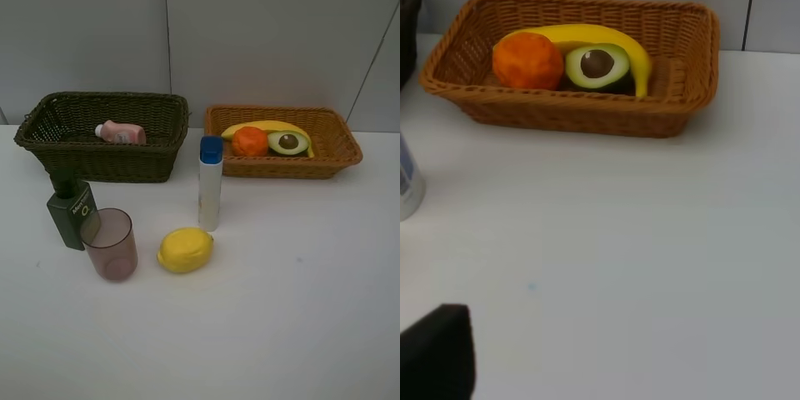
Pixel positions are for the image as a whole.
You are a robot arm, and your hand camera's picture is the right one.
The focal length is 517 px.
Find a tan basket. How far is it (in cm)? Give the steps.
Pixel: (575, 116)
Endpoints: (429, 56), (717, 72)
Size in pixels = sqrt((717 - 429)**2 + (72 - 56)**2) = 288 px
Real size ~ 30.0 cm
Distance = focal length * real size / size in pixels = 517 * 30.0 / 288 = 53.9 cm
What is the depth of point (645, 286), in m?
0.43
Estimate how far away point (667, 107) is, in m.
0.50
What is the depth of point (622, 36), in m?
0.60
